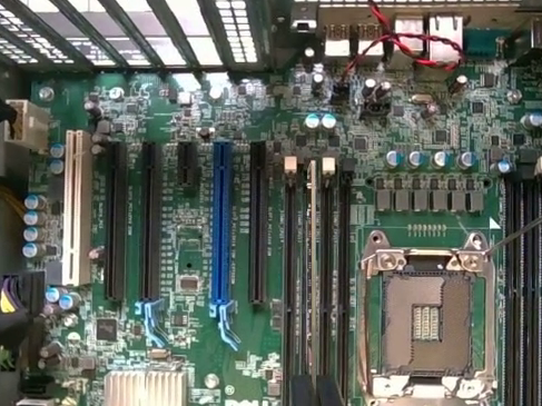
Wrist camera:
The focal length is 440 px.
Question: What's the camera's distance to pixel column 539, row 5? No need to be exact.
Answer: It's roughly 22 cm from the lens.

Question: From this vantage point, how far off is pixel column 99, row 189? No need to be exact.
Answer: Roughly 26 cm.

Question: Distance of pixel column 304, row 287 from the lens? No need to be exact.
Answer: Approximately 25 cm.

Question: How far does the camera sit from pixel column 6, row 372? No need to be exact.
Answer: That's 24 cm.

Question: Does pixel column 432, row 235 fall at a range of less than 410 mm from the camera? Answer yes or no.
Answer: yes

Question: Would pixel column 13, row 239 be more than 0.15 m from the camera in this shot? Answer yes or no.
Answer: yes

